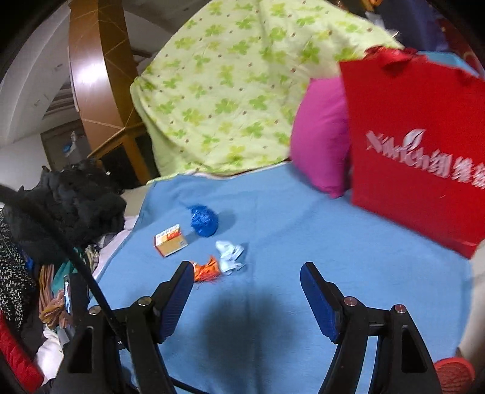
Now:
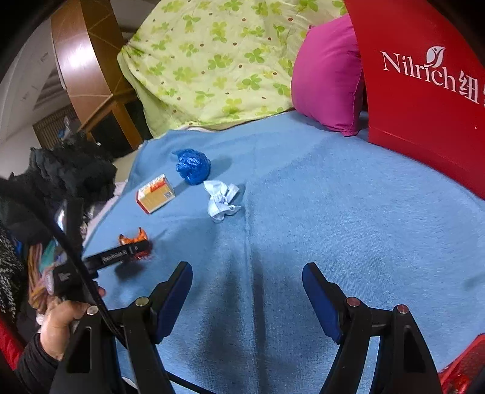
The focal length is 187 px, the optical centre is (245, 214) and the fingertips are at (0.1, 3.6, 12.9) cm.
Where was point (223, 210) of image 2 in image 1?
[231, 267]
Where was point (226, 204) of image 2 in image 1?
[233, 262]
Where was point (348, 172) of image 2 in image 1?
[331, 236]
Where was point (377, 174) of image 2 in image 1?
[353, 238]
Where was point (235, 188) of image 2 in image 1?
[241, 248]
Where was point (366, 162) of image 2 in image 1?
[347, 226]
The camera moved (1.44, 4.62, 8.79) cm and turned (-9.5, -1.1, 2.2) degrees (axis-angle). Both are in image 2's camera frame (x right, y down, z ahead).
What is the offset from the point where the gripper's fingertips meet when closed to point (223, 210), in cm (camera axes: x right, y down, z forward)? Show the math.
Match in image 1: (231, 267)
Lens distortion: too large to triangulate
Estimated depth ~ 24.4 cm
Right of the camera = (x - centre x) * depth / focal length = (223 - 245) * 24.4 / 187 = -2.9 cm
Down from the camera = (y - centre y) * depth / focal length = (210 - 214) * 24.4 / 187 = -0.5 cm
From the fingertips = (right, down, depth) - fingertips = (-2.9, -0.5, 24.4) - (0.1, 3.6, 12.9) = (-3.0, -4.1, 11.5) cm
Would the fingertips close on that exact spot? no
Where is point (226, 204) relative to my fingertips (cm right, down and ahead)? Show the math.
Match in image 1: (233, 262)
Lens distortion: too large to triangulate
Estimated depth ~ 26.5 cm
Right of the camera = (x - centre x) * depth / focal length = (226 - 245) * 26.5 / 187 = -2.7 cm
Down from the camera = (y - centre y) * depth / focal length = (204 - 214) * 26.5 / 187 = -1.4 cm
From the fingertips = (right, down, depth) - fingertips = (-2.7, -1.4, 26.5) - (0.1, 3.6, 12.9) = (-2.8, -5.0, 13.6) cm
Would the fingertips close on that exact spot? no
